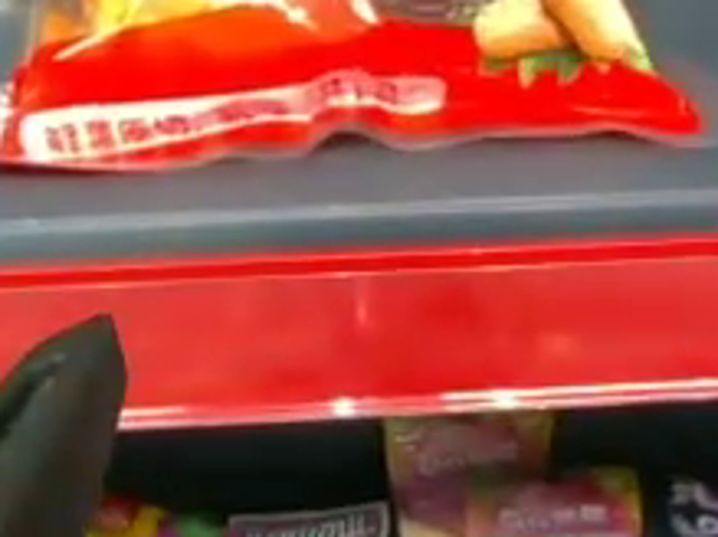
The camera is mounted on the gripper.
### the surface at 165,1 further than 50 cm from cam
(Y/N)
N.

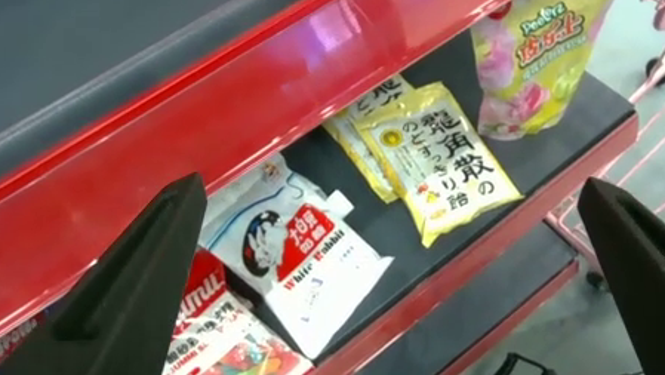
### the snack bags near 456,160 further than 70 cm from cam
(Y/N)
N.

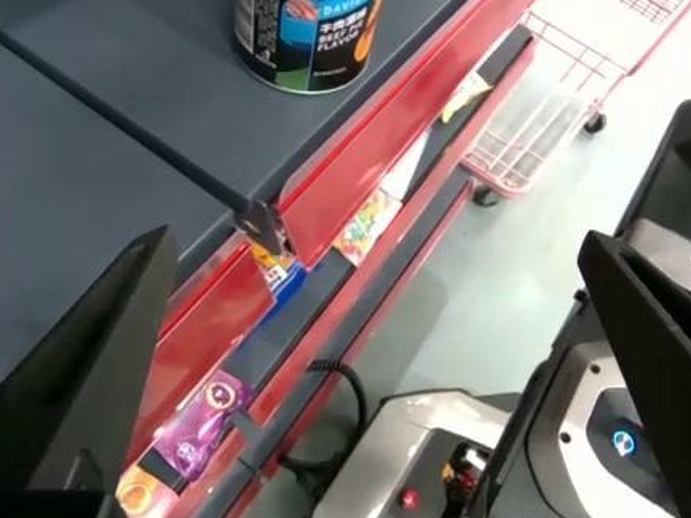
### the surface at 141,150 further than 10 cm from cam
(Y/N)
Y.

